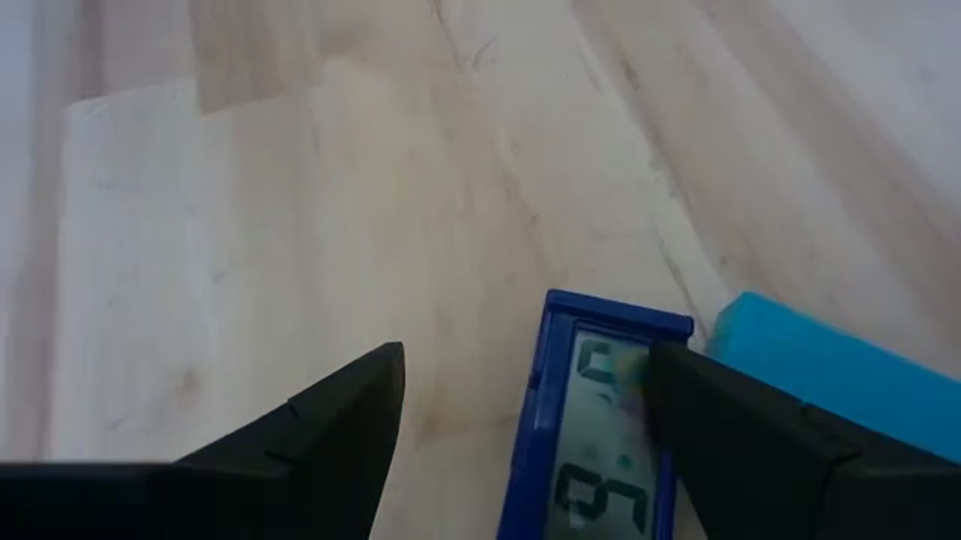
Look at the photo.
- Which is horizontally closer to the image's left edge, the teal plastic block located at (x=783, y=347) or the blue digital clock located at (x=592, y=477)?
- The blue digital clock.
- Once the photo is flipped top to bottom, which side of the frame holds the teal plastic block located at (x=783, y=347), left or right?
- Right.
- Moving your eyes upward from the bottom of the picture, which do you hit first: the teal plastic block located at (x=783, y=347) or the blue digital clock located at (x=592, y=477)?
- The blue digital clock.
